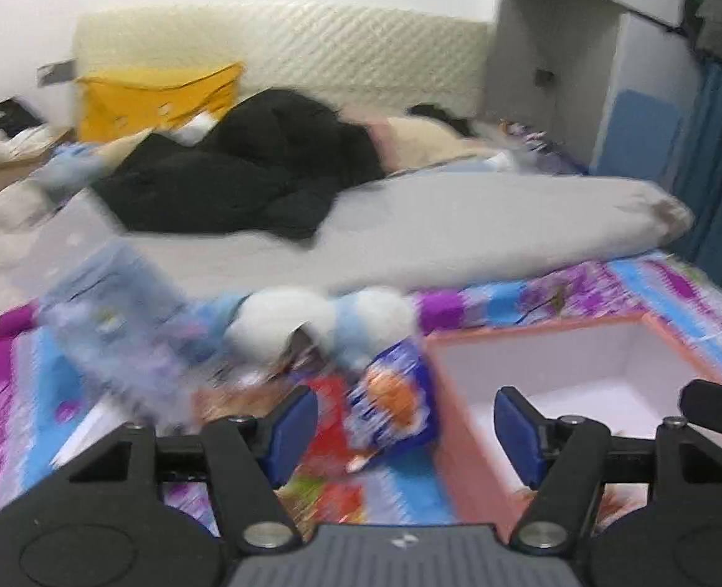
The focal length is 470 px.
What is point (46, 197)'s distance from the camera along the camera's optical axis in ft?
2.740

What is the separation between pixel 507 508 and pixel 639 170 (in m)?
1.821

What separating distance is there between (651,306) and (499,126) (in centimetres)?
150.2

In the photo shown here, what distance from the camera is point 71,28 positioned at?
1.408 metres

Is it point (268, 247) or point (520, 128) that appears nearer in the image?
point (268, 247)

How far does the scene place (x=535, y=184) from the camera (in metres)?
1.077

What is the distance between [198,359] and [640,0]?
2131 mm

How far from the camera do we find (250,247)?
0.777 metres

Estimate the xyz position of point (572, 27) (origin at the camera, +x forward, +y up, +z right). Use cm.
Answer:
(180.5, 128.5, 98.5)

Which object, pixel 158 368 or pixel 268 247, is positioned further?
pixel 268 247

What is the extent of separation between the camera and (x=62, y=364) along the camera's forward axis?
502 mm

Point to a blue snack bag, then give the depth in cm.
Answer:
(391,398), 45.7 cm

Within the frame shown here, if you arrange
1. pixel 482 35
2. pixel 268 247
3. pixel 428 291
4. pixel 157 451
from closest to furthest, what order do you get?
pixel 157 451 → pixel 428 291 → pixel 268 247 → pixel 482 35

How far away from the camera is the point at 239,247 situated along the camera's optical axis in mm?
771

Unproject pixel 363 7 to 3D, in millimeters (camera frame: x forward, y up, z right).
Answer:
(1660, 1174, -15)

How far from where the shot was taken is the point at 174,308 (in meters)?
0.530

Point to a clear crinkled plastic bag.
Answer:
(108, 313)

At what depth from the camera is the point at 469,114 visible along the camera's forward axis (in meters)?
2.013

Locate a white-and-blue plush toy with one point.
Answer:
(314, 327)

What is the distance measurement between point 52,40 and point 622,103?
2.456 m

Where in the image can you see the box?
(665, 341)
